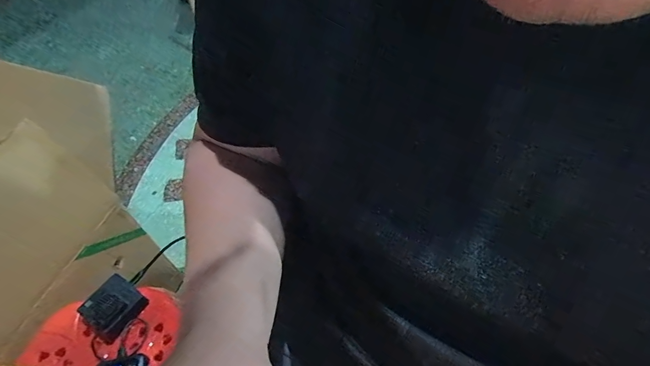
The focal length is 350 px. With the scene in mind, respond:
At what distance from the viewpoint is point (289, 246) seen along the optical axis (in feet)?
1.036

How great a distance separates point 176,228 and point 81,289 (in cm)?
54.1

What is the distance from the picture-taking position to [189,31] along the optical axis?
2.066 metres

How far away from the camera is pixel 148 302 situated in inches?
22.74

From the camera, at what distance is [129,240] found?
0.798 metres

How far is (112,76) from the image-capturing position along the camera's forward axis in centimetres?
147.9

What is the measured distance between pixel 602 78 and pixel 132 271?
35.46 inches

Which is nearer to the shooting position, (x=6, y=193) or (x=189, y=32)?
(x=6, y=193)

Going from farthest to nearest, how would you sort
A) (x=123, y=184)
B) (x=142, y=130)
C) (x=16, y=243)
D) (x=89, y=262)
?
(x=142, y=130) > (x=123, y=184) > (x=89, y=262) > (x=16, y=243)

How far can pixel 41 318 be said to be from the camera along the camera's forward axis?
635mm

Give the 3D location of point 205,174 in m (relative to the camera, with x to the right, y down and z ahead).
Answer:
(-0.120, -0.008, 0.350)

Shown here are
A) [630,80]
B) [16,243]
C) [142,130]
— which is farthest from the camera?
[142,130]

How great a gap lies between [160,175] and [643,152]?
4.489ft

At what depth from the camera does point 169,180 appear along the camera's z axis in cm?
132.6

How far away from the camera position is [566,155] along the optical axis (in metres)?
0.260

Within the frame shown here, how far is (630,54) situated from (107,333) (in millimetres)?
695

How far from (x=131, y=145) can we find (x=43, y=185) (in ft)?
2.814

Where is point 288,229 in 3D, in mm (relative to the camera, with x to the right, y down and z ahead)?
(-33, 42, 317)

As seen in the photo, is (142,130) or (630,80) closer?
(630,80)

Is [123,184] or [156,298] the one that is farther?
[123,184]

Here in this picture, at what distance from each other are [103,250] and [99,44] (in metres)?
1.148

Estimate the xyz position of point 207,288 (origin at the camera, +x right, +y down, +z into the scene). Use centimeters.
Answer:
(-6.9, 6.2, 20.5)

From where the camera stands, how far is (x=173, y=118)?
58.71 inches
